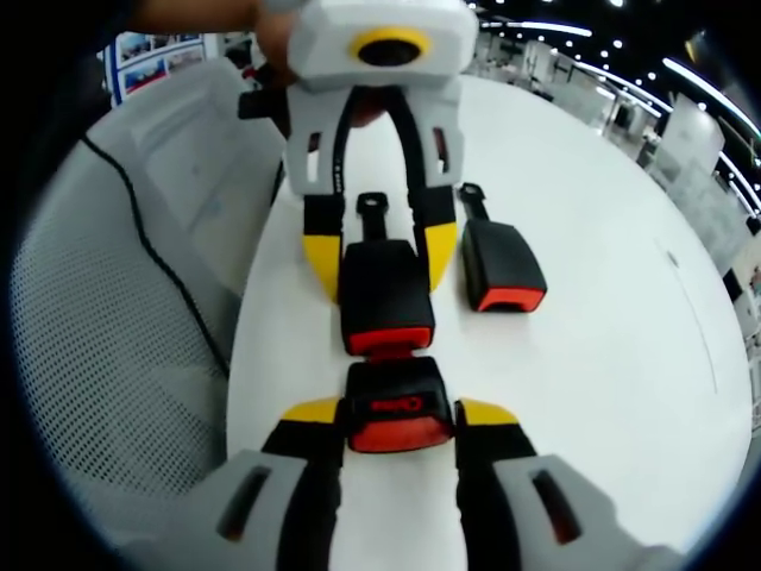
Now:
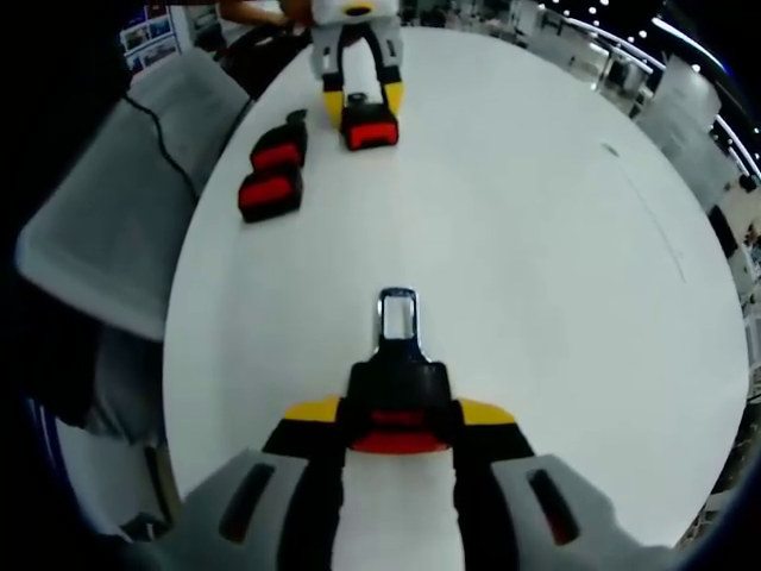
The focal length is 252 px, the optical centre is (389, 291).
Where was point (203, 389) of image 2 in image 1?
out of view
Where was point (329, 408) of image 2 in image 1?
on the gripper
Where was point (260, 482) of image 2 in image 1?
on the gripper
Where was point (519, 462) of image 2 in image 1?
on the gripper
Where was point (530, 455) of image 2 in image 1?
on the gripper
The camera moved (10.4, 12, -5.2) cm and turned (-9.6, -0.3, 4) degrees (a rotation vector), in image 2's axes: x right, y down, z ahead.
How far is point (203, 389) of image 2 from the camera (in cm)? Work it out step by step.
In image 1: out of view, so can't triangulate
Depth by eye ≈ 12.9 cm
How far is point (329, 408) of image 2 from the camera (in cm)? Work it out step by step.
In image 1: it moves with the camera, so can't triangulate
Depth by eye ≈ 9.2 cm
